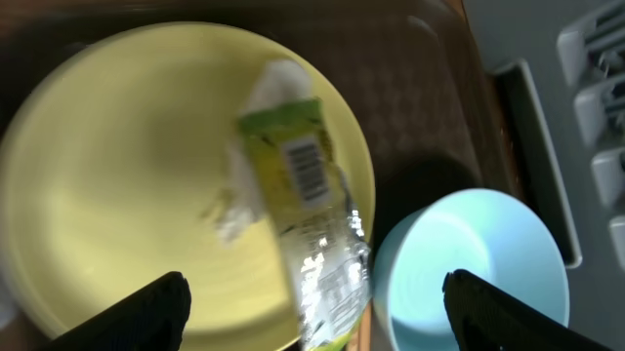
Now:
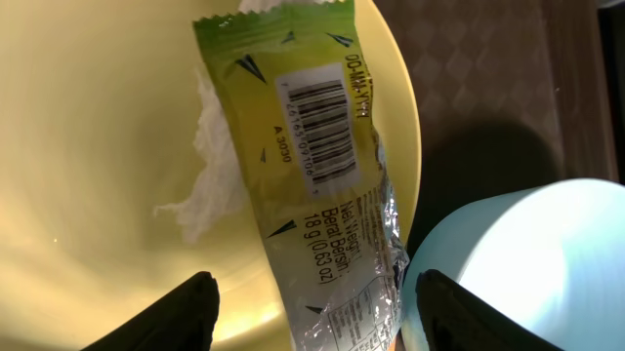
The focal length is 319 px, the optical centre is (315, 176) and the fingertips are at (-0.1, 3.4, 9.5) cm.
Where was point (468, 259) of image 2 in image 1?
[401, 244]
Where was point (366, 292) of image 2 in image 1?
[342, 268]
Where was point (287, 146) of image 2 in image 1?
[288, 181]
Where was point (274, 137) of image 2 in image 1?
[281, 177]
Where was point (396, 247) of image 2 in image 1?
[361, 240]
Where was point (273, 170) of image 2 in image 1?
[281, 195]
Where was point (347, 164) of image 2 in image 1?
[322, 189]
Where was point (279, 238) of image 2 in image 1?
[287, 234]
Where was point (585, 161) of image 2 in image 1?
[496, 178]
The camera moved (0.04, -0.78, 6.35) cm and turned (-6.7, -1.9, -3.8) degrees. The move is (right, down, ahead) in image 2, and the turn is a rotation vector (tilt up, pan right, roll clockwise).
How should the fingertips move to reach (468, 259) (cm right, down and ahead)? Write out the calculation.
In image 1: (401, 244)
Lens distortion: small
Corrected for the turn = (401, 244) rotated by (6.7, 1.9, 3.8) degrees = (407, 212)
Shift in x = 407 - 468 = -61 px
Pixels from centre = 407 - 315 = 92 px
Depth = (focal length * move right - pixels from centre * move ahead) / shift = (319 * 0.04 - 92 * 6.35) / (-61) = (12.76 - 584.2) / (-61) = -571.44 / (-61) = 9.4 cm
Right of the camera = (x - centre x) * depth / focal length = (468 - 315) * 9.4 / 319 = 4.5 cm
Down from the camera = (y - centre y) * depth / focal length = (259 - 176) * 9.4 / 319 = 2.4 cm
Offset = (right, down, depth) - fingertips = (4.5, 2.4, 9.4) - (-0.1, 3.4, 9.5) = (4.6, -1.0, -0.1) cm
Would closing now pinch that exact spot? maybe
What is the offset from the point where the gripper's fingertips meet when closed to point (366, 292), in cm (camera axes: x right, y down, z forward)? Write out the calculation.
In image 1: (342, 268)
Lens distortion: small
Corrected for the turn = (342, 268) rotated by (6.7, 1.9, 3.8) degrees = (347, 231)
Shift in y = 231 - 292 = -61 px
Pixels from centre = 231 - 176 = 55 px
Depth = (focal length * move down - pixels from centre * move ahead) / shift = (319 * (-0.78) - 55 * 6.35) / (-61) = (-248.82 - 349.25) / (-61) = -598.07 / (-61) = 9.8 cm
Right of the camera = (x - centre x) * depth / focal length = (366 - 315) * 9.8 / 319 = 1.6 cm
Down from the camera = (y - centre y) * depth / focal length = (292 - 176) * 9.8 / 319 = 3.6 cm
Offset = (right, down, depth) - fingertips = (1.6, 3.6, 9.8) - (-0.1, 3.4, 9.5) = (1.7, 0.2, 0.3) cm
Would closing now pinch that exact spot? yes
